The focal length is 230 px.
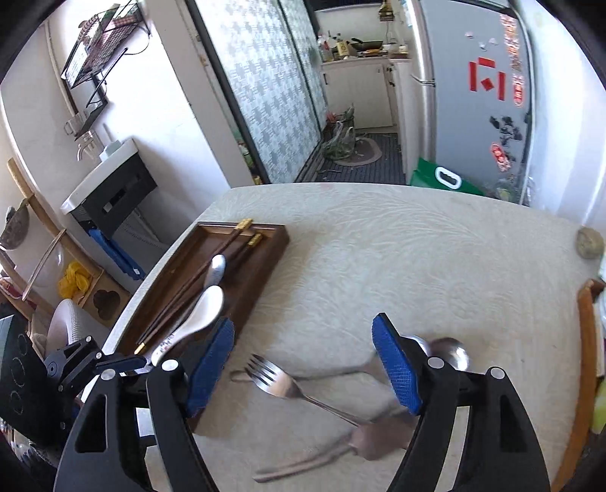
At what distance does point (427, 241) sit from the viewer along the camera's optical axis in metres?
0.254

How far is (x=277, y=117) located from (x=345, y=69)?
1012mm

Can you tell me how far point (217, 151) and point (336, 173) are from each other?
3.186 ft

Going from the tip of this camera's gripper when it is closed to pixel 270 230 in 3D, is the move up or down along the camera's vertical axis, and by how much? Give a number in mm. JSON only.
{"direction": "up", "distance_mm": 70}

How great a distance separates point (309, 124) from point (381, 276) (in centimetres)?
149.6

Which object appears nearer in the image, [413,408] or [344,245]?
[413,408]

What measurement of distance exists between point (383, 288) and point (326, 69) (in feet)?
6.544

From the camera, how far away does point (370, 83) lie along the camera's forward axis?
4.770 feet

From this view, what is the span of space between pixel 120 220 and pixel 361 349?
3.121ft

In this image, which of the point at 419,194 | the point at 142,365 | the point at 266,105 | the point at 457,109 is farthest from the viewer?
the point at 266,105

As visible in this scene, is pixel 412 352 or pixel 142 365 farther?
pixel 142 365

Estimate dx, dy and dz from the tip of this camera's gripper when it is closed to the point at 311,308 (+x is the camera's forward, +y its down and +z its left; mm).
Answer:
(112, 19, -9)

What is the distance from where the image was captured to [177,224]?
3.381 ft

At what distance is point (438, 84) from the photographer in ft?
1.486

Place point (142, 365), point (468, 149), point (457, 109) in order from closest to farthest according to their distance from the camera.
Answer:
point (142, 365)
point (457, 109)
point (468, 149)

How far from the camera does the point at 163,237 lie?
117.5 centimetres

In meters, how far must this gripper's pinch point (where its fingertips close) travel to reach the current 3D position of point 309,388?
0.100

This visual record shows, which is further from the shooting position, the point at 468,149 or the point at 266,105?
the point at 266,105

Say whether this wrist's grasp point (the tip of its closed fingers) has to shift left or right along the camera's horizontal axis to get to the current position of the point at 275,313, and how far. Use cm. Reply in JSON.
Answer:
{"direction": "left", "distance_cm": 3.0}

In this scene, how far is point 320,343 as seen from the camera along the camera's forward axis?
0.213 meters

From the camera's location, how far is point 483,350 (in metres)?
0.153

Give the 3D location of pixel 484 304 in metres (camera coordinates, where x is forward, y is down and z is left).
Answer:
(0.181, 0.050, -0.187)

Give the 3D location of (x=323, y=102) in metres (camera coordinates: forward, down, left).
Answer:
(1.635, -1.279, -0.176)

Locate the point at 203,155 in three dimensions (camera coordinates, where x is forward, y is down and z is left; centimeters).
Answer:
(65.1, -32.0, 31.7)

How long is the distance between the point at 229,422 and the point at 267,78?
1279mm

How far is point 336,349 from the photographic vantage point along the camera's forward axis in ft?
0.669

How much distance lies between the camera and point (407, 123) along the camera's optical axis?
0.915 meters
